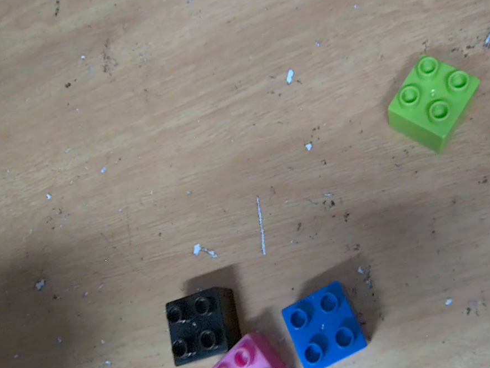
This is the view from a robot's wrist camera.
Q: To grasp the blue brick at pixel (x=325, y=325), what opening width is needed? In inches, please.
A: 1.3 inches
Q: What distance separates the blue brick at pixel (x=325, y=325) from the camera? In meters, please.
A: 0.176 meters
